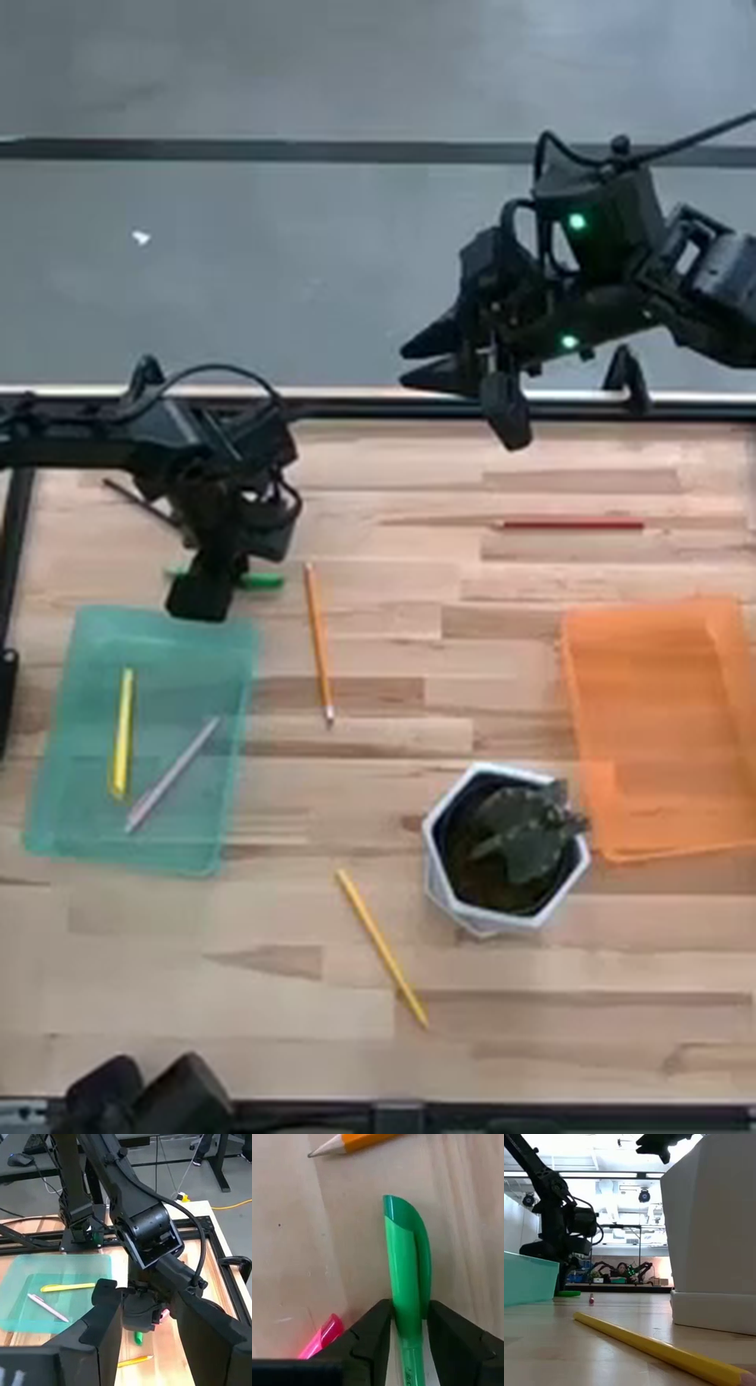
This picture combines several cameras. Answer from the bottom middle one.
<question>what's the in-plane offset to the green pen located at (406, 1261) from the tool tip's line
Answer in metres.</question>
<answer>0.004 m left, 0.027 m up</answer>
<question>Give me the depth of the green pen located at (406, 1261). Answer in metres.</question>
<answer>0.092 m</answer>
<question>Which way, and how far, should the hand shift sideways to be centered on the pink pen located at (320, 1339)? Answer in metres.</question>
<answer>0.038 m left</answer>
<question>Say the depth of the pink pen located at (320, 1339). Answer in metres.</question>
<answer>0.098 m</answer>
